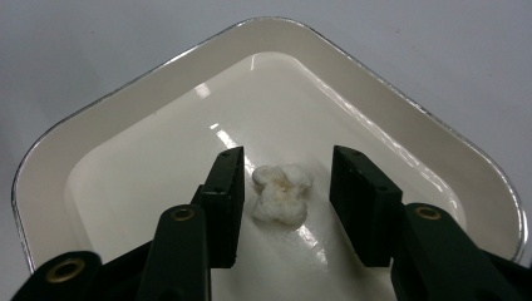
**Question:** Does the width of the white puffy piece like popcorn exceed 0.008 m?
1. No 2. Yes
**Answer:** 2

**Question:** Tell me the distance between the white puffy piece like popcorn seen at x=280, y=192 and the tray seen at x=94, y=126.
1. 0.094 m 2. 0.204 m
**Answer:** 1

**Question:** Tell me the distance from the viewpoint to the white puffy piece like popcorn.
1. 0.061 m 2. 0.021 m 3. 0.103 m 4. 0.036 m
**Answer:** 3

